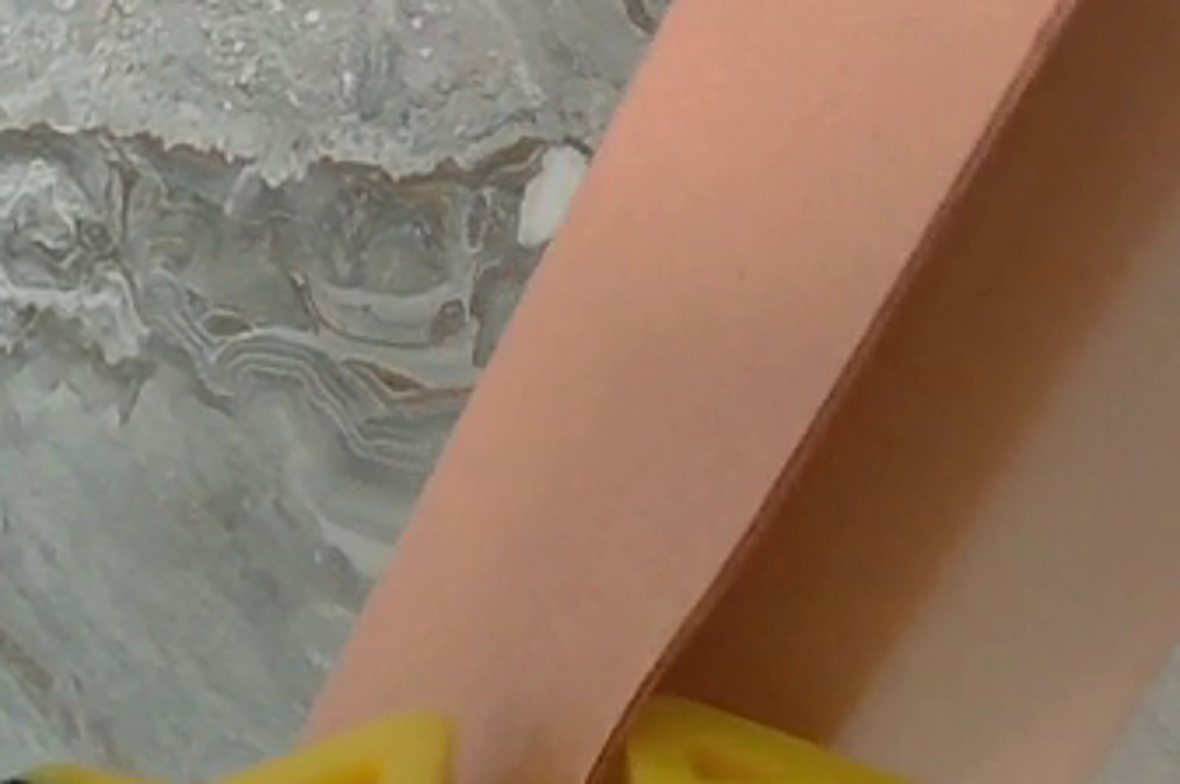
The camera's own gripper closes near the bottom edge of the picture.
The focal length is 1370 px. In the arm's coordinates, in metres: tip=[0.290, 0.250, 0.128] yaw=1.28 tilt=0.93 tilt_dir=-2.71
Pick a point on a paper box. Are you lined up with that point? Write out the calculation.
Paper box: at (901, 78)
Spot straight below the gripper: (534, 771)
Offset right in the picture ≈ 0.033 m
Offset up in the picture ≈ 0.040 m
Picture right, in the arm's axes = (cos(yaw), sin(yaw)) = (cos(1.28), sin(1.28)) = (0.287, 0.958)
Picture up, in the arm's axes = (-sin(yaw), cos(yaw)) = (-0.958, 0.287)
Move = offset right × picture right + offset up × picture up = 0.033 × (0.287, 0.958) + 0.040 × (-0.958, 0.287) = (-0.029, 0.043) m
Target = tip + move = (0.290, 0.250) + (-0.029, 0.043) = (0.261, 0.293) m
Length of the move = √((-0.029)² + 0.043²) = 0.052 m
Lined up (within 0.02 m)? 0.052 ≥ 0.02, so no
